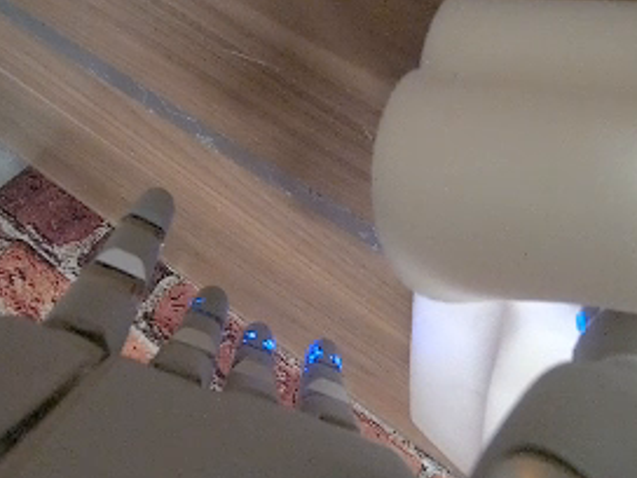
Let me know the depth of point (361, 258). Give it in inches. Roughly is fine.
11 in.

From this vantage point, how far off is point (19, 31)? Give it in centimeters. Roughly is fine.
The camera is 33 cm from point (19, 31).

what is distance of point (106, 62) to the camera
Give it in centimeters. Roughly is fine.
Estimated at 29 cm.

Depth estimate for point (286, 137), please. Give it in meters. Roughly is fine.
I'd say 0.24 m.

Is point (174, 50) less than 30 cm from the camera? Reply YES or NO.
YES

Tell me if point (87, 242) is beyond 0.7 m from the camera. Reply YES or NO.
NO

